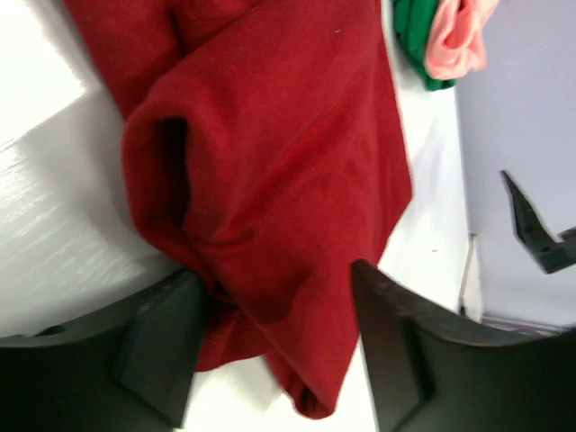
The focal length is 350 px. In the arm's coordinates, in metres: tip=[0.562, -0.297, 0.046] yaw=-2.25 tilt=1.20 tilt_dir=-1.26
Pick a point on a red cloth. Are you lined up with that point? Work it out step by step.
Red cloth: at (265, 157)
Where the gripper would land, going straight down: (276, 259)
Offset right in the picture ~ -0.029 m
Offset up in the picture ~ 0.037 m
Picture right, in the arm's axes = (cos(yaw), sin(yaw)) = (cos(-2.25), sin(-2.25)) = (-0.628, -0.778)
Picture up, in the arm's axes = (-sin(yaw), cos(yaw)) = (0.778, -0.628)
Move = offset right * picture right + offset up * picture up = -0.029 * (-0.628, -0.778) + 0.037 * (0.778, -0.628) = (0.047, -0.001) m
Target = tip + move = (0.562, -0.297) + (0.047, -0.001) = (0.609, -0.298) m
Length of the move = sqrt(0.047**2 + (-0.001)**2) = 0.047 m
Lined up (within 0.02 m)? 0.047 >= 0.02, so no
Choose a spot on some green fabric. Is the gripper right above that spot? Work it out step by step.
Green fabric: at (412, 13)
Where the gripper would land, going straight down: (276, 259)
Offset right in the picture ~ 0.205 m
Offset up in the picture ~ 0.204 m
Picture right, in the arm's axes = (cos(yaw), sin(yaw)) = (cos(-2.25), sin(-2.25)) = (-0.628, -0.778)
Picture up, in the arm's axes = (-sin(yaw), cos(yaw)) = (0.778, -0.628)
Move = offset right * picture right + offset up * picture up = 0.205 * (-0.628, -0.778) + 0.204 * (0.778, -0.628) = (0.030, -0.288) m
Target = tip + move = (0.562, -0.297) + (0.030, -0.288) = (0.592, -0.585) m
Length of the move = sqrt(0.030**2 + (-0.288)**2) = 0.290 m
Lined up (within 0.02 m)? 0.290 >= 0.02, so no
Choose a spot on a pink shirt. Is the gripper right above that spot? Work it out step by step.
Pink shirt: at (454, 49)
Where the gripper would land, going straight down: (276, 259)
Offset right in the picture ~ 0.217 m
Offset up in the picture ~ 0.167 m
Picture right, in the arm's axes = (cos(yaw), sin(yaw)) = (cos(-2.25), sin(-2.25)) = (-0.628, -0.778)
Picture up, in the arm's axes = (-sin(yaw), cos(yaw)) = (0.778, -0.628)
Move = offset right * picture right + offset up * picture up = 0.217 * (-0.628, -0.778) + 0.167 * (0.778, -0.628) = (-0.006, -0.274) m
Target = tip + move = (0.562, -0.297) + (-0.006, -0.274) = (0.556, -0.571) m
Length of the move = sqrt((-0.006)**2 + (-0.274)**2) = 0.274 m
Lined up (within 0.02 m)? 0.274 >= 0.02, so no
